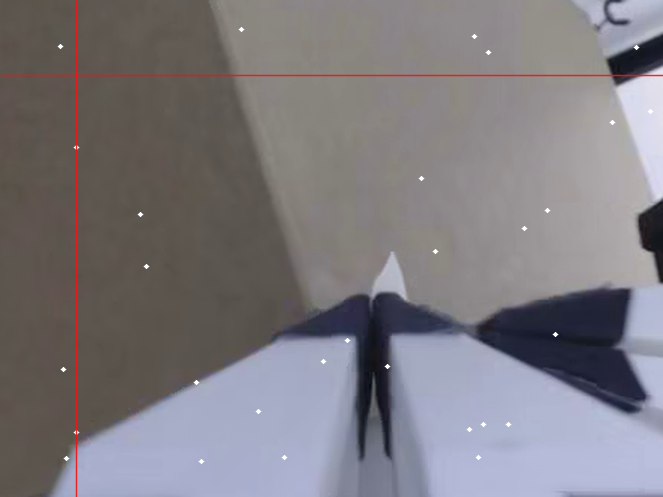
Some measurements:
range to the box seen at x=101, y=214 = 19.0 centimetres
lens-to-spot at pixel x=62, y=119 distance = 19.7 centimetres
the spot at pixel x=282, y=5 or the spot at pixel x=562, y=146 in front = the spot at pixel x=282, y=5
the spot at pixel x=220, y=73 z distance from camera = 17.8 centimetres
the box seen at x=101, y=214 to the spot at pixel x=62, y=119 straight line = 2.3 centimetres
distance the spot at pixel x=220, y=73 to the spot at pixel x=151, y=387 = 6.0 centimetres
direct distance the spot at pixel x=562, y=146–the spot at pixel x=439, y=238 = 15.7 centimetres
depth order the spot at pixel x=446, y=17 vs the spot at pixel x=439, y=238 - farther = the spot at pixel x=446, y=17
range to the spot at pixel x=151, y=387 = 18.1 centimetres
